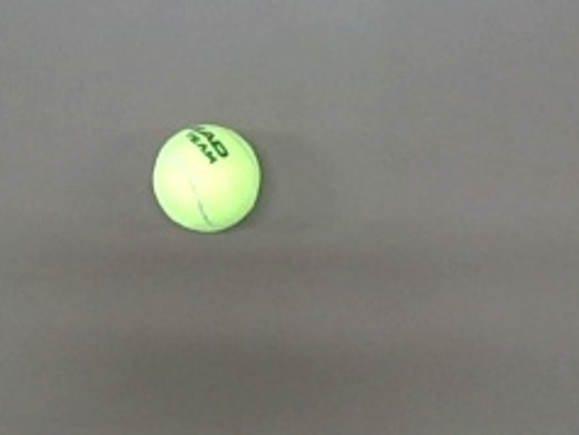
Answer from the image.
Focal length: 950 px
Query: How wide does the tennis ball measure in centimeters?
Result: 6.3
